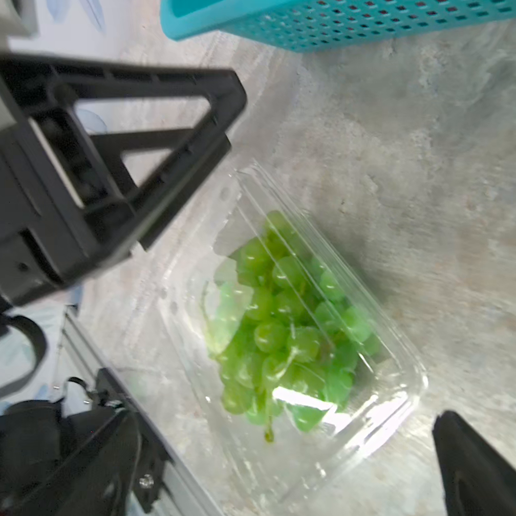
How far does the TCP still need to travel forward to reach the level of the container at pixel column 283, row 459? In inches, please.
about 4.5 inches
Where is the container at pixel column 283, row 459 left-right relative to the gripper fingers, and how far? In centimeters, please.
left 1.1 centimeters
